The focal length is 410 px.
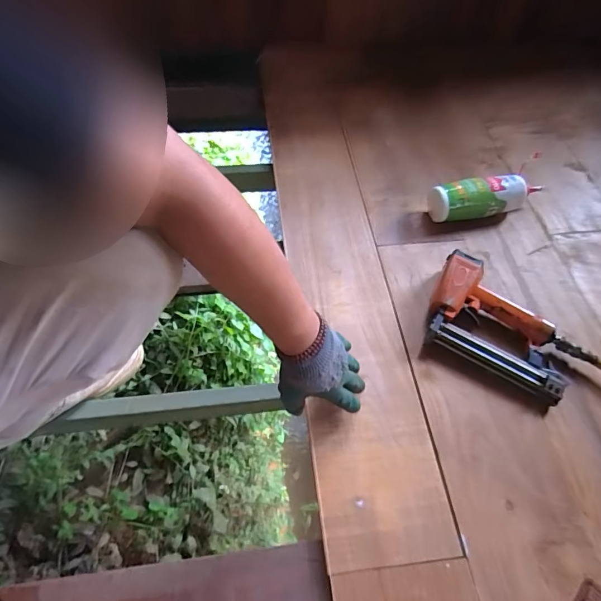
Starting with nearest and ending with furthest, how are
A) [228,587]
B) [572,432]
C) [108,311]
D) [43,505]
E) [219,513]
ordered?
1. [108,311]
2. [228,587]
3. [572,432]
4. [43,505]
5. [219,513]

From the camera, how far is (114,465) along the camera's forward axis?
4.738 feet

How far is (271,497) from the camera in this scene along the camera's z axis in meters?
1.837

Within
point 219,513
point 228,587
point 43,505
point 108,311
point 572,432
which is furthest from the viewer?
point 219,513

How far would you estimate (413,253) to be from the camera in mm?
758

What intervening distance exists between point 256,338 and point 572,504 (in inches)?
55.39

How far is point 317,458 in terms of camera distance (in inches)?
22.25

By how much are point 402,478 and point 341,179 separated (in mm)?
560

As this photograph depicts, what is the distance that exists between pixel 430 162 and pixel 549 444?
1.993 feet

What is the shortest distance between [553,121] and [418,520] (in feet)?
3.086

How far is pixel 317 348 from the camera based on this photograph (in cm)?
46.8

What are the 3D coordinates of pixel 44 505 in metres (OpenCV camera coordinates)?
(-0.784, 0.630, 1.270)

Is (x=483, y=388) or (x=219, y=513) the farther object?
(x=219, y=513)

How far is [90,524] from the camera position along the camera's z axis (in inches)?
51.45

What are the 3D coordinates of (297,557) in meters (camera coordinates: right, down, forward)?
(-0.004, 0.318, 0.512)

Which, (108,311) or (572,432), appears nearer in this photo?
(108,311)

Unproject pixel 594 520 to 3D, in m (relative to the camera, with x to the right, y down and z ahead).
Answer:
(0.381, 0.285, 0.537)

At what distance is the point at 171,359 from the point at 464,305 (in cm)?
119.4

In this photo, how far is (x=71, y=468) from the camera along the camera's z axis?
4.360ft

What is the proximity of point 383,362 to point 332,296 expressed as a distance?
0.143m

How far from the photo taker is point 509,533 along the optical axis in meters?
0.527

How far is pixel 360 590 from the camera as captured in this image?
19.23 inches

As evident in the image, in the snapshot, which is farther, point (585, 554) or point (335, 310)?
point (335, 310)
